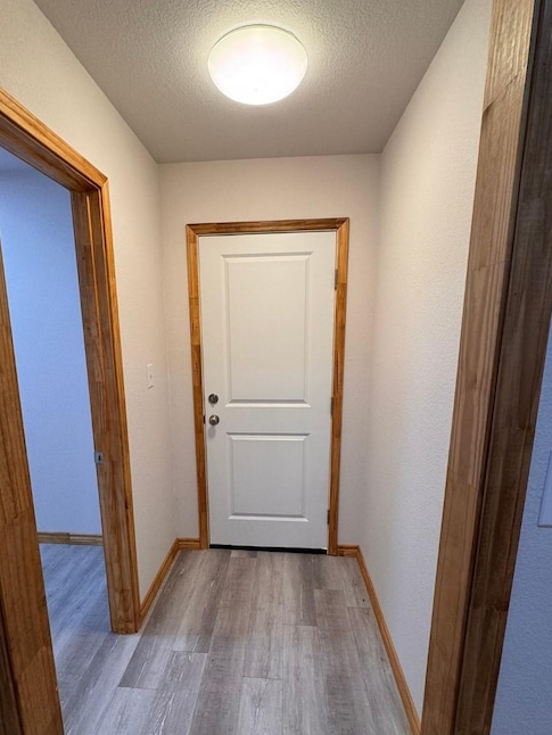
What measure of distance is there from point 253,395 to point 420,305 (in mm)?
1132

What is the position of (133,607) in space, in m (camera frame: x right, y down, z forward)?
(-0.68, 1.14, 1.62)

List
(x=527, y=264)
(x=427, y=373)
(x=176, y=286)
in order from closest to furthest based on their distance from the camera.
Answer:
(x=527, y=264) → (x=427, y=373) → (x=176, y=286)

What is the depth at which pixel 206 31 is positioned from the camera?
4.21 feet

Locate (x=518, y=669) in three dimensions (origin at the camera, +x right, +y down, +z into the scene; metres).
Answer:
(0.41, 0.51, 0.61)

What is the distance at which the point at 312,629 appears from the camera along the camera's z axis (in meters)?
1.69

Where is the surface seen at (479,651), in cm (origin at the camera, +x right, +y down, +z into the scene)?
(33, 47, 59)

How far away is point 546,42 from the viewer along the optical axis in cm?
54

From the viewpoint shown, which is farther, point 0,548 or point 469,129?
point 469,129

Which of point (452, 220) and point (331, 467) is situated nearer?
point (452, 220)

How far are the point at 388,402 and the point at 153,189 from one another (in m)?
1.66

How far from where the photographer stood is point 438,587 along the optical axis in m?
0.68

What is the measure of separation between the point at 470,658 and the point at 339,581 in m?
1.66

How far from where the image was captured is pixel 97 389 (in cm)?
155

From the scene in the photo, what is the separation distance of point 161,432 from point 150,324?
613 millimetres

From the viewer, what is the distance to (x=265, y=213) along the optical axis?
2.20 meters

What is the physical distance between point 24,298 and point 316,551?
7.91 feet

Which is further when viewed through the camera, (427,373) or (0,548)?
(427,373)

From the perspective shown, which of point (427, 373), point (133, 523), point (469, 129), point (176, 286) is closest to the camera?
point (469, 129)

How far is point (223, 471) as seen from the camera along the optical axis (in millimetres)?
2330

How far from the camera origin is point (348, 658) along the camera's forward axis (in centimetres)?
154

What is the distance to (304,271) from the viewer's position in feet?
7.33

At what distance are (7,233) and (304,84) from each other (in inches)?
71.0
